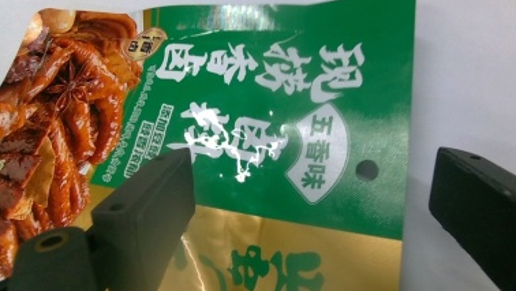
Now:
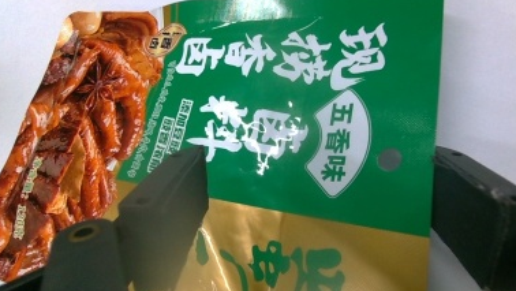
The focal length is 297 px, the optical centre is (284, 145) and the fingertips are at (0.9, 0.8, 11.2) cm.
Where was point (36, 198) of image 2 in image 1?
out of view
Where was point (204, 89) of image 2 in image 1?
[185, 95]
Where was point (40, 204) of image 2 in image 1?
[0, 209]
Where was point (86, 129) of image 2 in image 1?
[56, 130]
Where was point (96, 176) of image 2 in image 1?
[67, 180]
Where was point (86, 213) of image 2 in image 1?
[54, 219]
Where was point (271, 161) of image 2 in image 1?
[251, 168]
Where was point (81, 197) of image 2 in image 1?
[49, 202]
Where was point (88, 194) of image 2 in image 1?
[57, 199]
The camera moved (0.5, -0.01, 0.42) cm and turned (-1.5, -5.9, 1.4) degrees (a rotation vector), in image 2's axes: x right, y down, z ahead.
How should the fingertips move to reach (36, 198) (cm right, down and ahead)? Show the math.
Same point in image 1: out of view, so can't triangulate
Estimated depth ≈ 14.9 cm
Right of the camera ≈ -12.6 cm
Down from the camera ≈ 2.7 cm
Offset = (right, down, depth) - fingertips = (-12.6, 2.7, 14.9) - (0.9, 0.8, 11.2) = (-13.5, 1.9, 3.7) cm
Between the fingers? no
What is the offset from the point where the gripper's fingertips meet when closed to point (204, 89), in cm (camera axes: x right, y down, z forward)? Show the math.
Same point in image 1: (185, 95)
Lens distortion: small
Corrected for the turn = (185, 95) rotated by (1.5, 5.9, -1.4) degrees = (216, 91)
Parallax in x = 216 - 204 = 12 px
Pixels from centre = 216 - 284 = -68 px
Depth = (focal length * move right - pixels from centre * move ahead) / parallax = (297 * 0.5 - (-68) * 0.42) / 12 = (148.5 - (-28.56)) / 12 = 177.06 / 12 = 14.8 cm
Right of the camera = (x - centre x) * depth / focal length = (204 - 284) * 14.8 / 297 = -4.0 cm
Down from the camera = (y - centre y) * depth / focal length = (89 - 145) * 14.8 / 297 = -2.8 cm
Offset = (right, down, depth) - fingertips = (-4.0, -2.8, 14.8) - (0.9, 0.8, 11.2) = (-4.9, -3.6, 3.6) cm
Between the fingers? no
